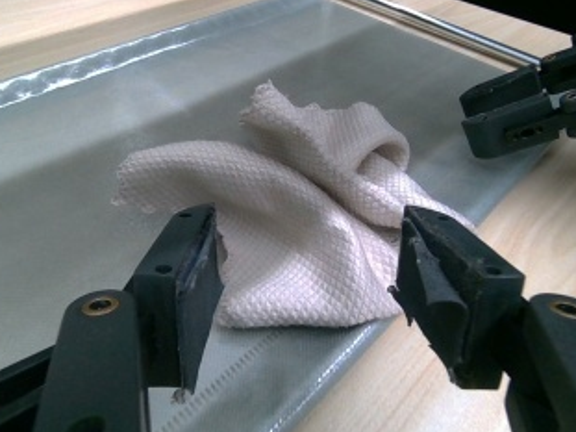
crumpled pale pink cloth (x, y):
(300,217)
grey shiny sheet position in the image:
(4,208)
